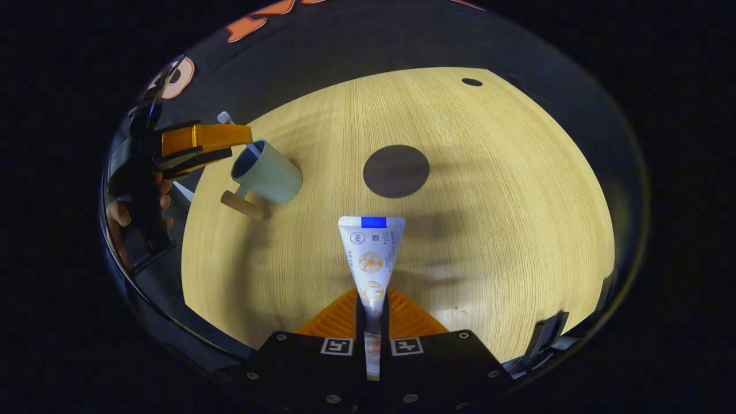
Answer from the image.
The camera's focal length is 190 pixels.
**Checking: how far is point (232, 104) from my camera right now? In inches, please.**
15.9 in

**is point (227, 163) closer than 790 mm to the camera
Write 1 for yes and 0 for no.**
1

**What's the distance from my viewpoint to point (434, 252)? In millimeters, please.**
200 mm

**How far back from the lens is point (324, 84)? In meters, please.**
0.420 m

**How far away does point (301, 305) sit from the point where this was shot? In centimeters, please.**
22.8 cm

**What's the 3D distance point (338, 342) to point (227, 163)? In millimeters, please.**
657 mm

